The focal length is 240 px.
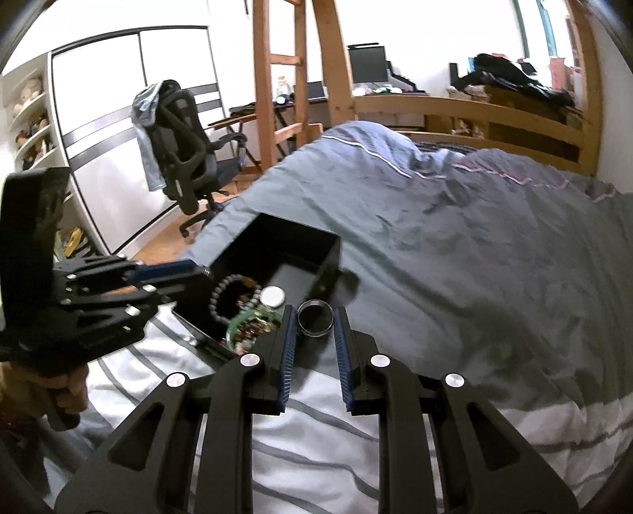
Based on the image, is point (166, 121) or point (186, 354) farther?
point (166, 121)

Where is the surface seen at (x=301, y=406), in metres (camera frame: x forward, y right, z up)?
(0.182, -0.013, -0.130)

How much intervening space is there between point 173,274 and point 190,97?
1.304 m

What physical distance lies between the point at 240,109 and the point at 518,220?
1.996m

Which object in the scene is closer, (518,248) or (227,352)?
(227,352)

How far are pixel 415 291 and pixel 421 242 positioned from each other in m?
0.091

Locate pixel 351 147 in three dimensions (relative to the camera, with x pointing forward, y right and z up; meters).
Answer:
(0.528, 0.079, 0.253)

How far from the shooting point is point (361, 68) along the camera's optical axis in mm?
1463

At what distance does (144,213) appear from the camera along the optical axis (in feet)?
5.543

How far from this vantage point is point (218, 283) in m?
0.275

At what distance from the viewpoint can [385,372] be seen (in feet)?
0.238

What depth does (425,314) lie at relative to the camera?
0.243 m

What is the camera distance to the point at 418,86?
1.504 m

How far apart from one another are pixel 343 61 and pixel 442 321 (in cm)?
89.5

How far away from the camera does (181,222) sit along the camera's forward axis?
1.882 meters

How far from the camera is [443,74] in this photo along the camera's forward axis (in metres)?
1.337

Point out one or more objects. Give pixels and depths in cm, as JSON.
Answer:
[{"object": "office chair", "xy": [186, 130], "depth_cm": 109.2}, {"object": "box", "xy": [300, 241], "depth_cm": 31.4}]

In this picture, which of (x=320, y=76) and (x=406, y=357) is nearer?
(x=406, y=357)
